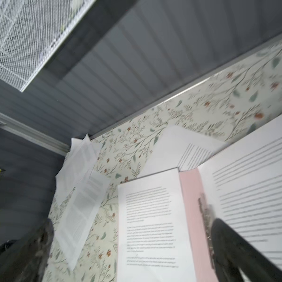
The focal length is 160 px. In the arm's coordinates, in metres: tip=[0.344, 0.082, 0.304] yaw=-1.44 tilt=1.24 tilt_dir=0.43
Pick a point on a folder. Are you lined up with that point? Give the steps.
Folder: pixel (189, 195)
Going straight down, the gripper lands at: (239, 253)
Offset right in the image ~ -0.065 m
Offset up in the image ~ 0.107 m
Image right, in the arm's axes = (cos(yaw), sin(yaw)) = (cos(-1.44), sin(-1.44)) = (0.130, -0.991)
Image up, in the arm's axes = (-sin(yaw), cos(yaw)) = (0.991, 0.130)
Move = offset right * image right + offset up * image up = -0.065 * (0.130, -0.991) + 0.107 * (0.991, 0.130) = (0.098, 0.078) m
New position = tip + move = (0.344, 0.082) + (0.098, 0.078) = (0.442, 0.160) m
Length of the move = sqrt(0.098**2 + 0.078**2) = 0.125 m
Lined up (within 0.02 m)? 0.125 >= 0.02, so no
